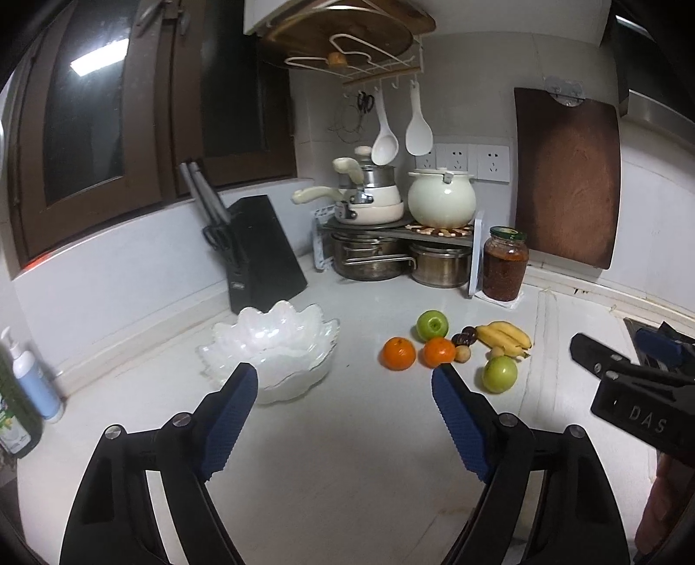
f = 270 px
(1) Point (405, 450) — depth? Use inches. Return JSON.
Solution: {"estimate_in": 9.4}
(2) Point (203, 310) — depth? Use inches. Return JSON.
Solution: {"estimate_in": 20.0}
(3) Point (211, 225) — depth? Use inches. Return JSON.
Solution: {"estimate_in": 16.8}
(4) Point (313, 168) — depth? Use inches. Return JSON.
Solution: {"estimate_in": 26.4}
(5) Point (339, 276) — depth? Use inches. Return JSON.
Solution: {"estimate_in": 26.7}
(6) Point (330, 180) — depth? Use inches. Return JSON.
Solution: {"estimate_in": 28.0}
